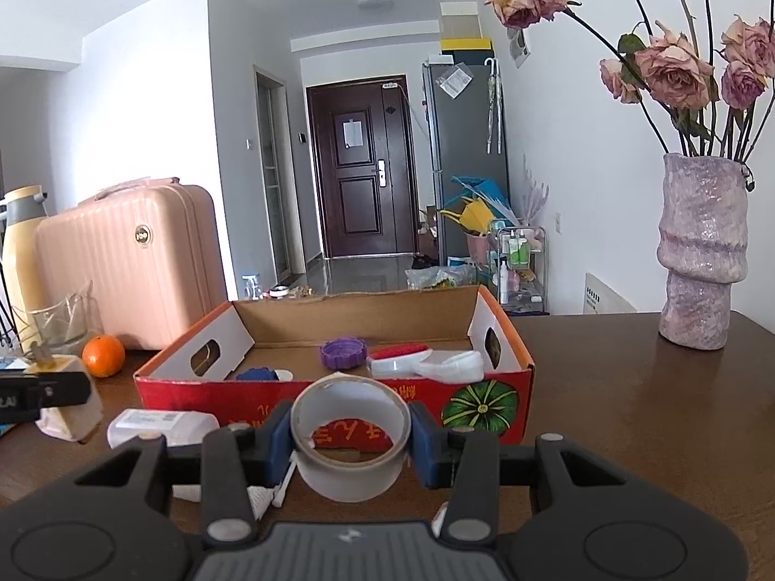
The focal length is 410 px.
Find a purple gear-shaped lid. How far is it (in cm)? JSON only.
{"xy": [348, 352], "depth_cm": 45.5}
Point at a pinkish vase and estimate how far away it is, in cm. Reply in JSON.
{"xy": [693, 305], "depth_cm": 37.2}
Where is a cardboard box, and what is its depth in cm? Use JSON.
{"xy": [278, 347], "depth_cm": 52.8}
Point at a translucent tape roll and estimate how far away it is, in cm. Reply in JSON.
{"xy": [336, 397], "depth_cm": 14.0}
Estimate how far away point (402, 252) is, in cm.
472.2
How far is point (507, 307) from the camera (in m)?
1.91
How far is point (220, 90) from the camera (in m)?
2.52
